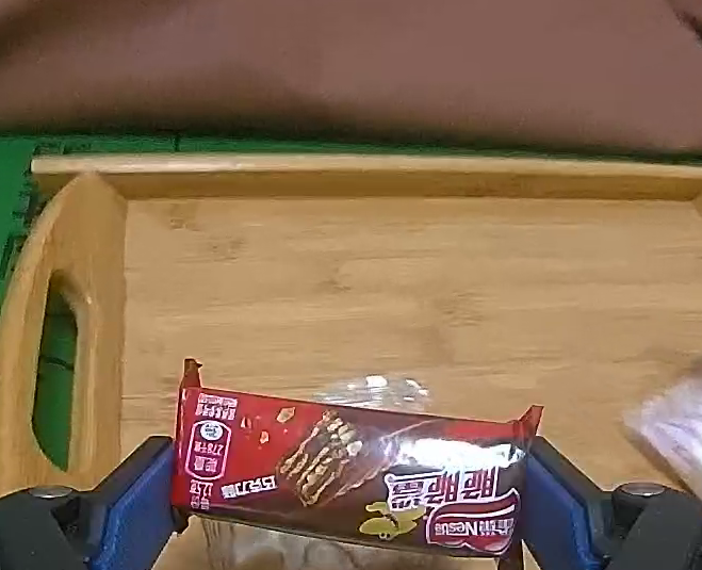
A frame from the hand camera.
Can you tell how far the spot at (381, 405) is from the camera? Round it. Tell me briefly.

Its depth is about 0.26 m.

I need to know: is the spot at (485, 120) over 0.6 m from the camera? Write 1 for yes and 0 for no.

0

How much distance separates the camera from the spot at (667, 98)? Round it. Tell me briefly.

I'd say 0.46 m.

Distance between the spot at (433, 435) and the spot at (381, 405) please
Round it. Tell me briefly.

It comes to 0.12 m.

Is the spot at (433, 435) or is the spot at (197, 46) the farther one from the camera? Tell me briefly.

The spot at (197, 46) is the farther one.

